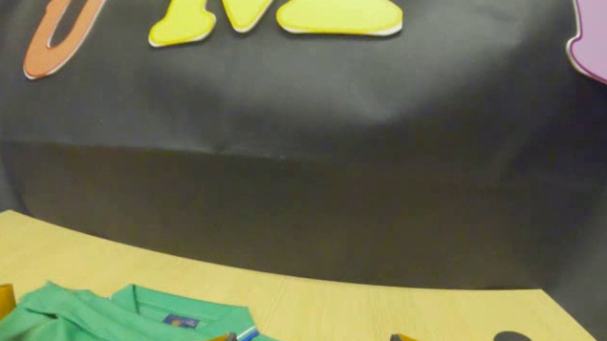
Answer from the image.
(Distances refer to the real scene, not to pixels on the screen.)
What is the direct line distance between the point at (494,36) and the point at (254,71)? Tell me briefly. -> Best guess: 45.3 cm.
How far do you reckon the point at (320,158) is from the point at (389,14)? Tell me briefly. -> 32.9 cm or so.
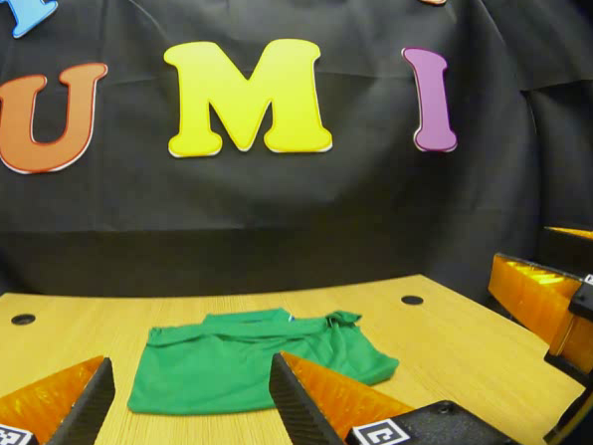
What is the direct line distance between the point at (337,364) and the point at (76,109)? Tell me briefly. -> Best guess: 75.2 cm.
How far do you reckon the point at (57,379) is from the point at (62,276)? Tell me briefly. -> 62.0 cm or so.
